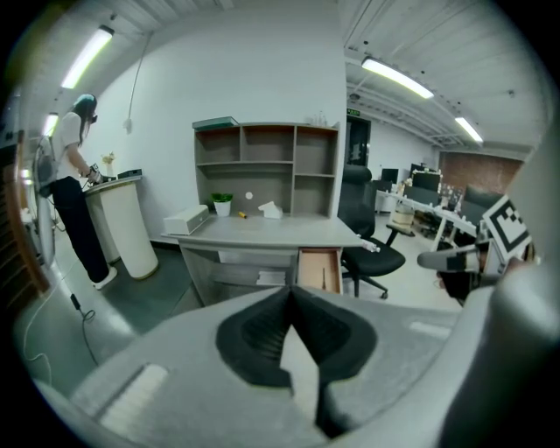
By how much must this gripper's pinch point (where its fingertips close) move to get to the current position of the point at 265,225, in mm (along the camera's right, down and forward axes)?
(-120, -32, 636)

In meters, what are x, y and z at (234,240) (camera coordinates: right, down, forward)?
(-0.230, 0.086, 0.578)

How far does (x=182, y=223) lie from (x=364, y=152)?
14.002ft

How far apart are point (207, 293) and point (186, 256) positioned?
39.6 centimetres

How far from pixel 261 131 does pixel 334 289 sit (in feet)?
3.361

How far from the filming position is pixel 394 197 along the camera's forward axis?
2.356 metres

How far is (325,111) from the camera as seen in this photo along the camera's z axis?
715mm

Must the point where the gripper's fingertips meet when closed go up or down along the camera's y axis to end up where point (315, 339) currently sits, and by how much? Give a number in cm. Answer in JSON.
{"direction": "down", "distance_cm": 3.1}

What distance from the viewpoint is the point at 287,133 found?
796 mm

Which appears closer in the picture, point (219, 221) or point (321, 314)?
point (321, 314)

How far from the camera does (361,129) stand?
3.003 meters

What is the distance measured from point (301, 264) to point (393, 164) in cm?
430.8

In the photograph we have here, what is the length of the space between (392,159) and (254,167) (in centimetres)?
416.1

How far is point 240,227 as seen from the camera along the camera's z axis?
700 millimetres

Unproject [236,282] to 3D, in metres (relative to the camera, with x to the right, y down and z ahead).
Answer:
(-0.369, 0.462, 0.916)

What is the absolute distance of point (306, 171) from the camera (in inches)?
34.85

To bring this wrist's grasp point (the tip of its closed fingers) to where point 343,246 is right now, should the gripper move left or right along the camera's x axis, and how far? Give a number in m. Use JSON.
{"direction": "right", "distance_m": 0.258}

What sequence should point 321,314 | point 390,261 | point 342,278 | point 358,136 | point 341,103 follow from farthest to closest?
point 358,136 > point 342,278 > point 390,261 > point 341,103 > point 321,314

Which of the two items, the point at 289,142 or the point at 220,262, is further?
the point at 220,262

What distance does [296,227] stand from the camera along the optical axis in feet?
2.376

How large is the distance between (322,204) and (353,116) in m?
3.433

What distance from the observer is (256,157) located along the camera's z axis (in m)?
0.852

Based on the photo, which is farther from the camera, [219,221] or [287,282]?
[287,282]

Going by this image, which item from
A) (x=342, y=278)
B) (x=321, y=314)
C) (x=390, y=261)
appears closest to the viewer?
(x=321, y=314)

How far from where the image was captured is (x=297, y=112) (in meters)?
0.725

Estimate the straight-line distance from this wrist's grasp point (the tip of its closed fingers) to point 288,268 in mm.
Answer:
1000

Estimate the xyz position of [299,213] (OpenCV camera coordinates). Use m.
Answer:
(0.105, -0.055, 0.953)
